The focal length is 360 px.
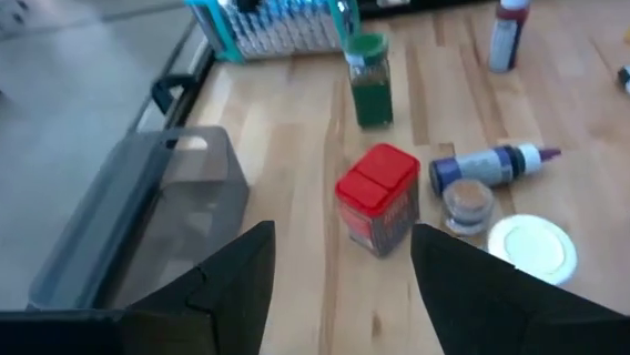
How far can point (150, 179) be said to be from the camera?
0.435 meters

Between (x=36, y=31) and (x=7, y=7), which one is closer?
(x=36, y=31)

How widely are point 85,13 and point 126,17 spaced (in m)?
0.538

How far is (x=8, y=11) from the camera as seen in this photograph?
11.260ft

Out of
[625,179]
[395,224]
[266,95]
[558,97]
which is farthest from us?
[266,95]

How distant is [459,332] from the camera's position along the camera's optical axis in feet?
0.261

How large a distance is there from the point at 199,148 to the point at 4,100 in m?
2.884

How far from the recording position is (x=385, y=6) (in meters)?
0.566

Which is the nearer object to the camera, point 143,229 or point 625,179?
point 625,179

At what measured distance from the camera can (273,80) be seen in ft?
1.769

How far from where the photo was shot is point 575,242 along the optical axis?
0.305m

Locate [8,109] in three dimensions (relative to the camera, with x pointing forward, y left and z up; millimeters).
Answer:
(2388, 2084, 463)

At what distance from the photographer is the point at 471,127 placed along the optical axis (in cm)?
40.5

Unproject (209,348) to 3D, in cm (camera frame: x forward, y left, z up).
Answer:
(5.8, 1.7, -2.8)

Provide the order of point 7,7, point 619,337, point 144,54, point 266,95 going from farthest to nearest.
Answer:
point 7,7, point 144,54, point 266,95, point 619,337

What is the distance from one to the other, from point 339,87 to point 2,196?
7.107ft

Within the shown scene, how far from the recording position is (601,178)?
335 mm

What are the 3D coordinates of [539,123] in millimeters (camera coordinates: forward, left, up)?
(388, -243, 58)

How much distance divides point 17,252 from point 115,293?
168.4 centimetres

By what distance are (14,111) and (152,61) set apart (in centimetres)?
98.0

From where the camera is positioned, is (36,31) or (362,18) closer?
(362,18)

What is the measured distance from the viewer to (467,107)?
42.5 cm

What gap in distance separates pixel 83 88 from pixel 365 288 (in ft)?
8.723
